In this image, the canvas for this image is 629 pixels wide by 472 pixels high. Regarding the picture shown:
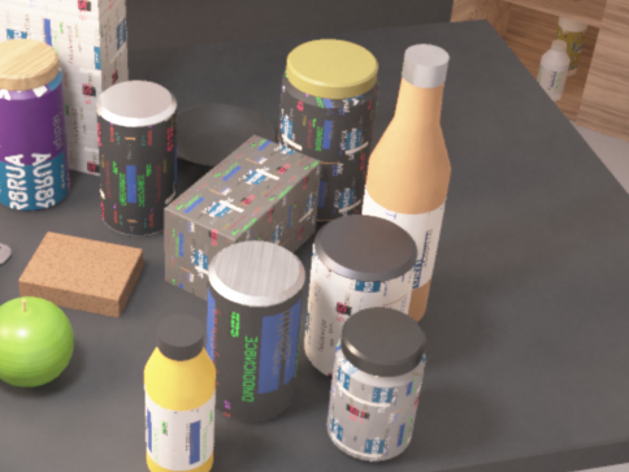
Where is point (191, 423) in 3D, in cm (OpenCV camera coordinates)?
(-8.0, 12.2, 74.8)

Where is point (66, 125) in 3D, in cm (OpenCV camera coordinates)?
(-22.4, -10.0, 102.4)

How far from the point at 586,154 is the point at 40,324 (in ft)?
1.895

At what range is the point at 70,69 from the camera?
985 mm

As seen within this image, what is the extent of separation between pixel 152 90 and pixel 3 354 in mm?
264

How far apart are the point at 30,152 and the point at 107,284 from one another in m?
0.142

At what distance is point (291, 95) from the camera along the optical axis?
37.36 inches

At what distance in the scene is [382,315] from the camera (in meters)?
0.786

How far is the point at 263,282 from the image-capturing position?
769mm

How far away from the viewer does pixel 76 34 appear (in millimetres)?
961

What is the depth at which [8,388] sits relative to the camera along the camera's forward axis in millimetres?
839

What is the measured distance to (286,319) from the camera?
0.776m

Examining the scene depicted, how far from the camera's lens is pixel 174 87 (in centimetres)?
117.7

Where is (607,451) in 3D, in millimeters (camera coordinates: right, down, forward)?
(211, 156, 856)

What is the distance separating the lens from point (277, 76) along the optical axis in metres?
1.209
